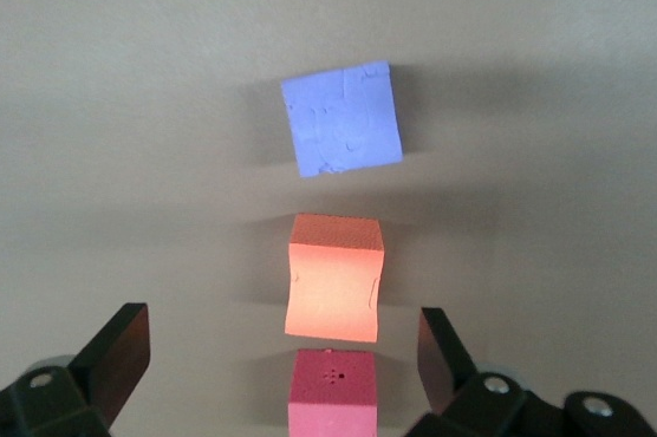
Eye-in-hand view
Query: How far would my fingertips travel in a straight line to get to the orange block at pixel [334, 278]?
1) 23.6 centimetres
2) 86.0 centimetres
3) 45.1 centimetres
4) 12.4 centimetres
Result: 4) 12.4 centimetres
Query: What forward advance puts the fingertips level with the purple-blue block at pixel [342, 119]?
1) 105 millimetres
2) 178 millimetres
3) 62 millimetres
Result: 1) 105 millimetres
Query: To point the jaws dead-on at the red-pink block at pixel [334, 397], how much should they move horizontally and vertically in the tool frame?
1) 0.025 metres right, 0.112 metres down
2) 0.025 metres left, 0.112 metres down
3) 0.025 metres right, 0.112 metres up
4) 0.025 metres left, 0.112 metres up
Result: 1) 0.025 metres right, 0.112 metres down
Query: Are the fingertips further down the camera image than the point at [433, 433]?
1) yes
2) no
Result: 2) no
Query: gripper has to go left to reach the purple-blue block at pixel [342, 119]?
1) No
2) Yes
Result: 1) No
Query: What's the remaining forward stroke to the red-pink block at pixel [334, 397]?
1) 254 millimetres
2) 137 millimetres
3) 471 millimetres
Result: 2) 137 millimetres
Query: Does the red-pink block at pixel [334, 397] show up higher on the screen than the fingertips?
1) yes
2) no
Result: 2) no
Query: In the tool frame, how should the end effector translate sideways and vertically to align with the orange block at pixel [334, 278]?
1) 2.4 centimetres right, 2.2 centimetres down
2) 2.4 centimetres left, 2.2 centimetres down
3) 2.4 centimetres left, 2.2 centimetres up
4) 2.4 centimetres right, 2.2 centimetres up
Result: 1) 2.4 centimetres right, 2.2 centimetres down
